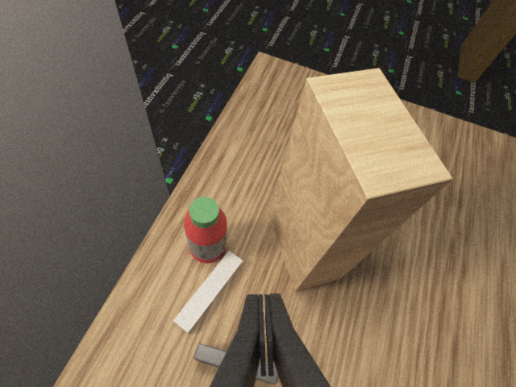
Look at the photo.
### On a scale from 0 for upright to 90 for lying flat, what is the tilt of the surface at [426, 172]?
90°

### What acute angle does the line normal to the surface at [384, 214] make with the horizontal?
0°

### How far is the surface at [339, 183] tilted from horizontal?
90°

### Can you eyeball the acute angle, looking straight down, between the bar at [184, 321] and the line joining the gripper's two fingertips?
53°

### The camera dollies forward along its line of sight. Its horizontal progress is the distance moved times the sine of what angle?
30°

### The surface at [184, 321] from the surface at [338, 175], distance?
10 inches

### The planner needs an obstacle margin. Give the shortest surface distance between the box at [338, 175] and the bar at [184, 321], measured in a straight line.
2 inches

